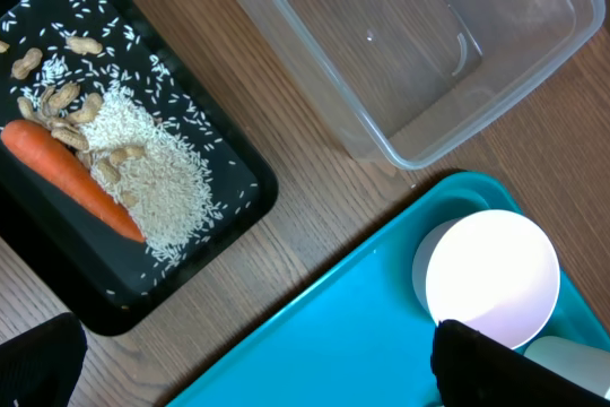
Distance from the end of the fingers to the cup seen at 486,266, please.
316 mm
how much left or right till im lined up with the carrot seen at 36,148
left: 171 mm
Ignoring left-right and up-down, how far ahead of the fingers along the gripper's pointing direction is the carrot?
198 mm
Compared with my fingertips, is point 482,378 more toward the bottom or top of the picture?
bottom
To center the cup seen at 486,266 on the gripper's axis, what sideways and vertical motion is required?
right: 207 mm and down: 125 mm
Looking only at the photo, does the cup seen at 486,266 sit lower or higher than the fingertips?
higher
